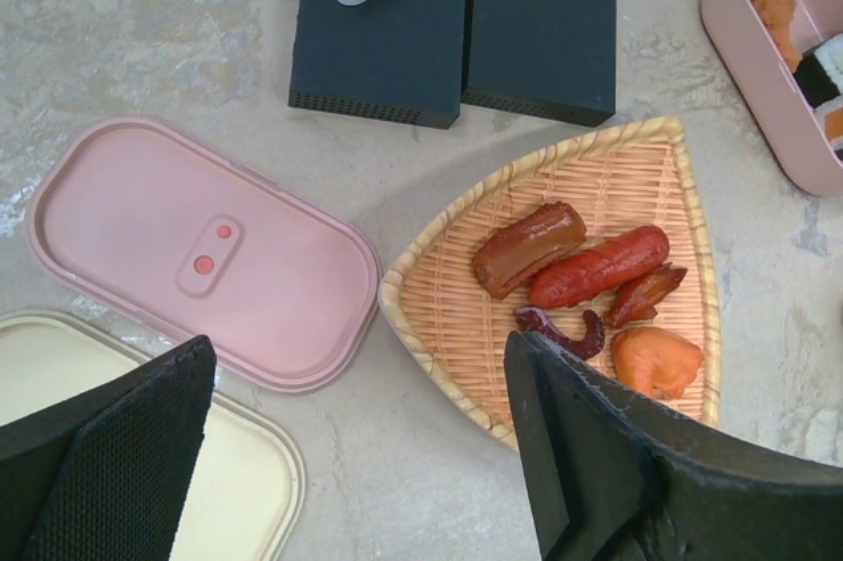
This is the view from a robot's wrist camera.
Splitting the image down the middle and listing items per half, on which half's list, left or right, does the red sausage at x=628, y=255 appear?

Right

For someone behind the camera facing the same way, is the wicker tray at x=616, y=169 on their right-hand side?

Yes

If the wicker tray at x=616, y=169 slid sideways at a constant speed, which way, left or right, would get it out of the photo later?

Left

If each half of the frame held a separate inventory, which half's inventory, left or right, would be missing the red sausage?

Left

